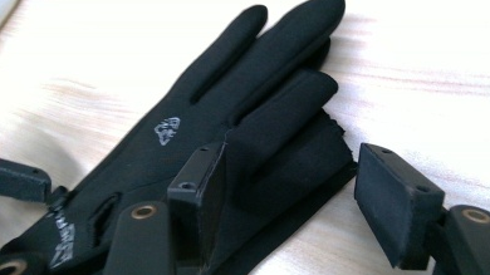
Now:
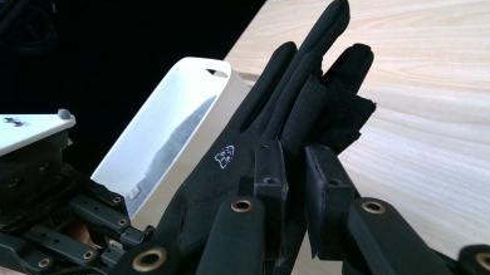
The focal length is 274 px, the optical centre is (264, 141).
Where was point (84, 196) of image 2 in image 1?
out of view
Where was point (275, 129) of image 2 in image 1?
moved
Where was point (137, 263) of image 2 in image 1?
on the gripper
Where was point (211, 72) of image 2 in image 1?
out of view
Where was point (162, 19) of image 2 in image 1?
out of view
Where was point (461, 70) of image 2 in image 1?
out of view
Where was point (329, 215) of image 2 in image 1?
on the gripper
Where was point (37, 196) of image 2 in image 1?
out of view
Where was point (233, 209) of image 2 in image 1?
on the gripper
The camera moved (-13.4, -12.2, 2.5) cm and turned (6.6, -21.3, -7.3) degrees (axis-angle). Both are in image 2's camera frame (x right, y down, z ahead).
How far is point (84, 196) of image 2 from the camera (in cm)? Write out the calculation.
Same point in image 1: out of view, so can't triangulate
Depth ≈ 20.8 cm
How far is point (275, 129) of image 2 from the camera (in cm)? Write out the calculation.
Same point in image 1: it moved, so can't triangulate
Depth ≈ 11.5 cm
